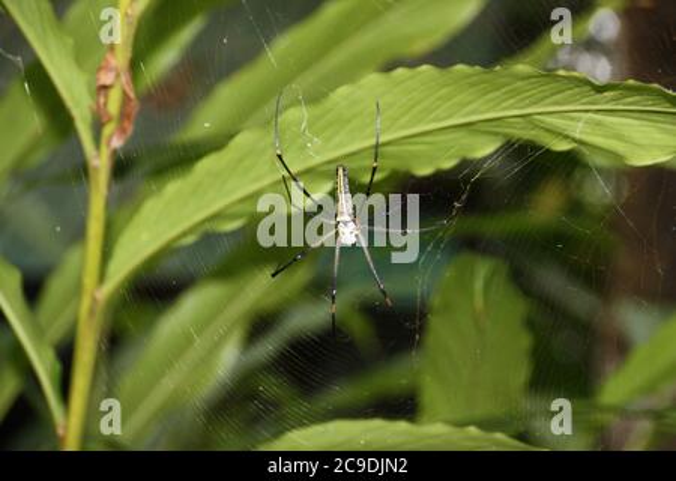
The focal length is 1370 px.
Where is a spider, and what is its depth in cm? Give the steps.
Position in the image: (341, 215)
Endpoints: (278, 98), (332, 329)
Size in pixels = sqrt((332 - 278)^2 + (329 - 98)^2) = 237 px
True size ≈ 12.5 cm
Depth = focal length * true size / size in pixels = 1370 * 12.5 / 237 = 72.3 cm
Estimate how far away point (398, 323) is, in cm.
76.8
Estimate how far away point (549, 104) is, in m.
0.53
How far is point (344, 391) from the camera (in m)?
0.77
